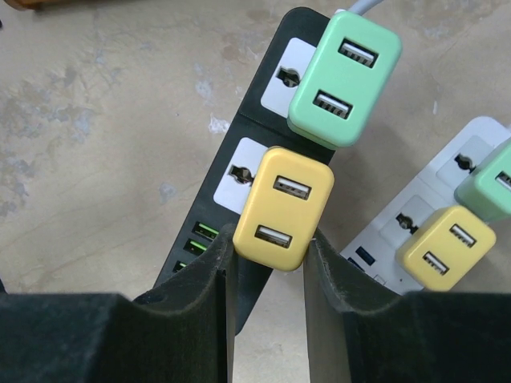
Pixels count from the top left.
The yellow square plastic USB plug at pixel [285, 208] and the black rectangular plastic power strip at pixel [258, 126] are 5.5 cm apart.
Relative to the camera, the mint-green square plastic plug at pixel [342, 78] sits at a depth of 11.1 cm.
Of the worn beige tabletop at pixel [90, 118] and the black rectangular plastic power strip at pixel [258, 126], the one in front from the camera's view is the black rectangular plastic power strip.
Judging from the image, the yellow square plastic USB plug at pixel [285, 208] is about 4.0 cm long.
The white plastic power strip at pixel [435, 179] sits 20.9 cm from the camera.
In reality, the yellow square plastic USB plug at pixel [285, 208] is 2.5 cm wide.
